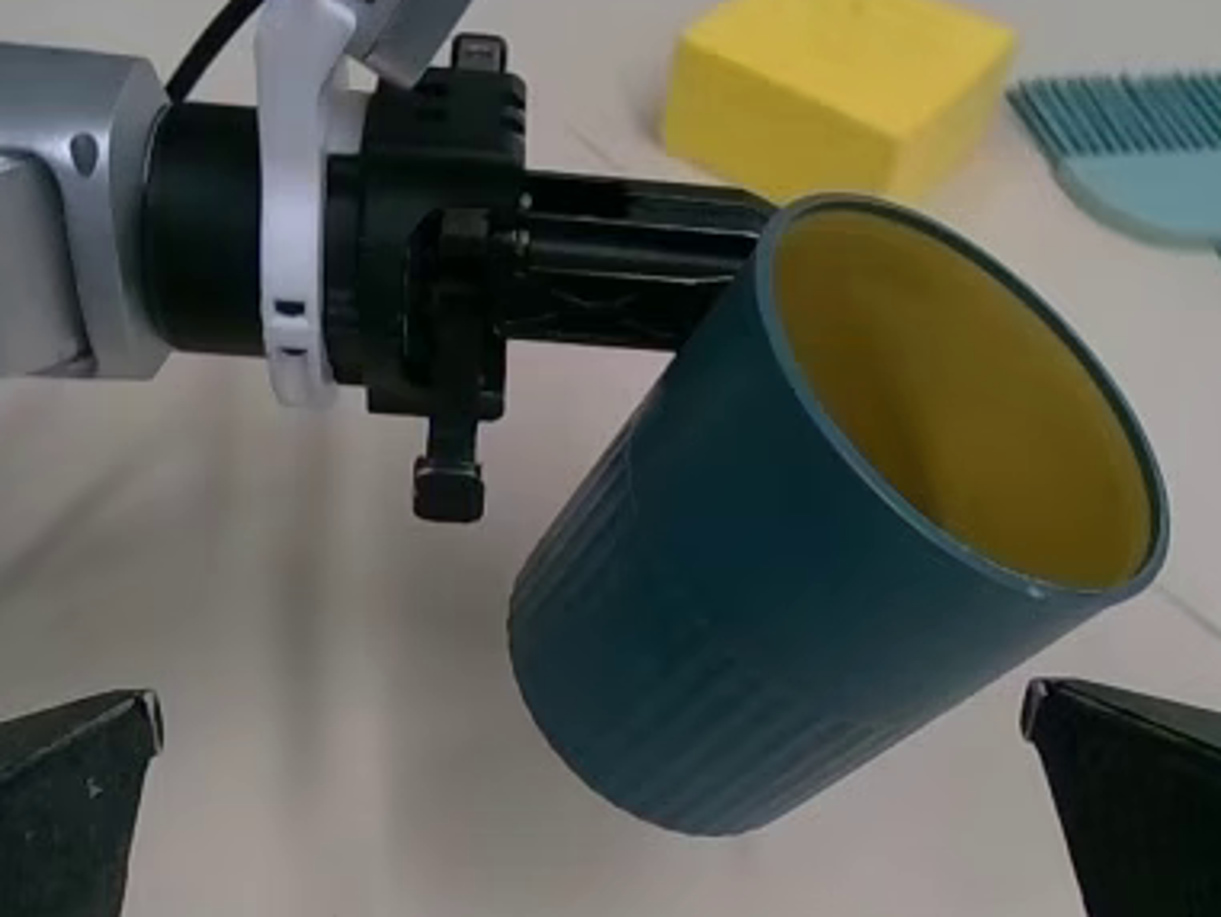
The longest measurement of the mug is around 111 millimeters.
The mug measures 70 millimeters across.
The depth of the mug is 171 millimeters.
